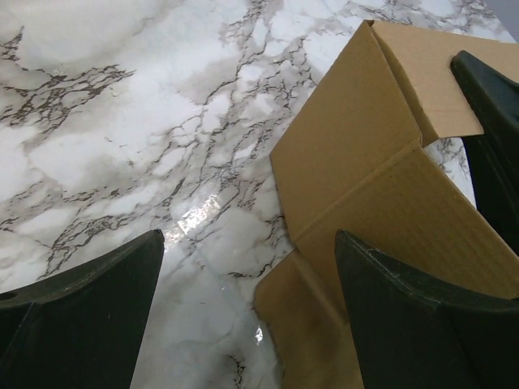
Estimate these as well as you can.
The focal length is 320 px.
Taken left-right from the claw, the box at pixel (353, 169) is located 1.9 inches to the right.
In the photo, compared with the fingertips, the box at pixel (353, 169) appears higher.
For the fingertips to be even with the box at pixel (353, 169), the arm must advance 0.7 inches.
